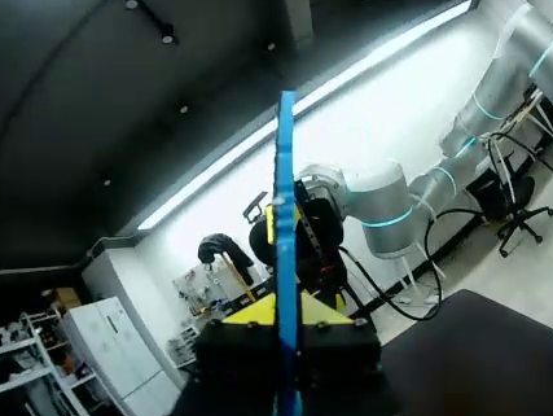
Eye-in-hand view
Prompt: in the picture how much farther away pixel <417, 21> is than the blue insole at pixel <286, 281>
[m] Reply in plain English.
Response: By about 2.58 meters.

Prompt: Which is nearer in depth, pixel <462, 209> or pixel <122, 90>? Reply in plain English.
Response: Looks like pixel <122, 90>.

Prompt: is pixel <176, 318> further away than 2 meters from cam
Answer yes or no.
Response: yes

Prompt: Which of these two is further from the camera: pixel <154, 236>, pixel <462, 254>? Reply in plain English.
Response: Probably pixel <154, 236>.

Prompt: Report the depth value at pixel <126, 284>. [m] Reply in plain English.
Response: It's 3.03 meters away.

